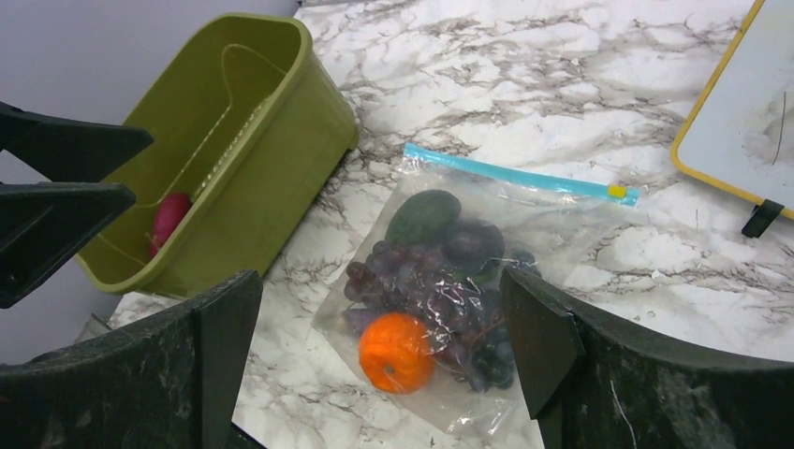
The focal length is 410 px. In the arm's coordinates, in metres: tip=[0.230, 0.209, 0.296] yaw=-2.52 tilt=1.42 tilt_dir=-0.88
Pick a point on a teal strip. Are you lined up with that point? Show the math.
Teal strip: pixel (550, 182)
Where the gripper would land, going straight down: (519, 386)
Offset right in the image ≈ 0.066 m
Offset up in the image ≈ 0.204 m
Image right, in the arm's axes = (cos(yaw), sin(yaw)) = (cos(-2.52), sin(-2.52)) = (-0.813, -0.582)
Image up, in the arm's axes = (-sin(yaw), cos(yaw)) = (0.582, -0.813)
Move = offset right × image right + offset up × image up = 0.066 × (-0.813, -0.582) + 0.204 × (0.582, -0.813) = (0.065, -0.204) m
Target = tip + move = (0.230, 0.209) + (0.065, -0.204) = (0.295, 0.005) m
Length of the move = √(0.065² + (-0.204)²) = 0.214 m
Lined up (within 0.02 m)? 0.214 ≥ 0.02, so no
